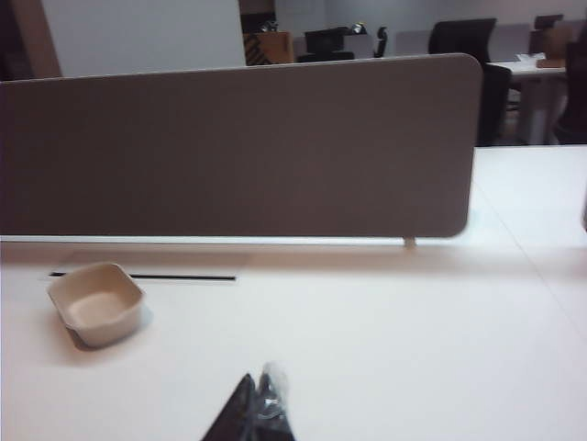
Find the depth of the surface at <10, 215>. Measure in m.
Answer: 0.908 m from the camera.
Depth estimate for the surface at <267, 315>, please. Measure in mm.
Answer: Maybe 641 mm.
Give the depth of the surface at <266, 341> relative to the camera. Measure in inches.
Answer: 23.1 in.
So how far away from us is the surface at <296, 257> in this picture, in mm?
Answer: Maybe 802 mm.
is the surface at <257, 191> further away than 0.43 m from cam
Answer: Yes
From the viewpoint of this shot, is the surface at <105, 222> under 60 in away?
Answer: Yes
